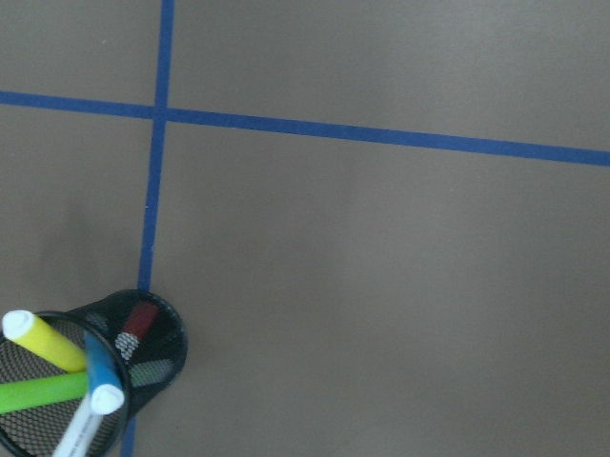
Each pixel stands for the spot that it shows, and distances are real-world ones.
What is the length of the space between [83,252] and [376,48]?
0.268 m

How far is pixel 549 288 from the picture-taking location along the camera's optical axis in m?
0.305

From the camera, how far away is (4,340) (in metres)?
0.251

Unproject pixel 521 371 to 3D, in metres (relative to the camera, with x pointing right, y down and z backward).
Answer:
(0.152, 0.102, -0.309)

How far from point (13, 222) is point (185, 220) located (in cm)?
14.1

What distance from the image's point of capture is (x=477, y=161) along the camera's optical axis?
0.307 metres

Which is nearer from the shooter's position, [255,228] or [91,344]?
[91,344]

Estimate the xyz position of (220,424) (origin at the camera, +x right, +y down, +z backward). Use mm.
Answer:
(-64, 150, -334)

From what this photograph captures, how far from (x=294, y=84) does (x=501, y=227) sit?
17.8 cm

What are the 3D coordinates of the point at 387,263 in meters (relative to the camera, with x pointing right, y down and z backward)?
(0.059, 0.026, -0.316)

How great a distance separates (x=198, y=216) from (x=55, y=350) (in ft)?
0.424

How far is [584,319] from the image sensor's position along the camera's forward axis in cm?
30.3

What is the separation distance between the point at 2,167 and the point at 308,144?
0.243 metres

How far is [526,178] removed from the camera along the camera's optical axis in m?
0.304

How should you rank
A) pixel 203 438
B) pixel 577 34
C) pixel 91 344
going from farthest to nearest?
pixel 203 438
pixel 577 34
pixel 91 344

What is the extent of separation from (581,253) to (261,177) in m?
0.230

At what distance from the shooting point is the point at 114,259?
1.110 feet

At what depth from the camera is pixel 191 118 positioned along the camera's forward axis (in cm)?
32.8

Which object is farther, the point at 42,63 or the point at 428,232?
the point at 42,63

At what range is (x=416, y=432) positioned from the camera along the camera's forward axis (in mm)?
318

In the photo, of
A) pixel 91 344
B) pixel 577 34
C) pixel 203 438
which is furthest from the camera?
pixel 203 438

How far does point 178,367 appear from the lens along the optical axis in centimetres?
32.5

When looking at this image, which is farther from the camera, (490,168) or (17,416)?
(490,168)
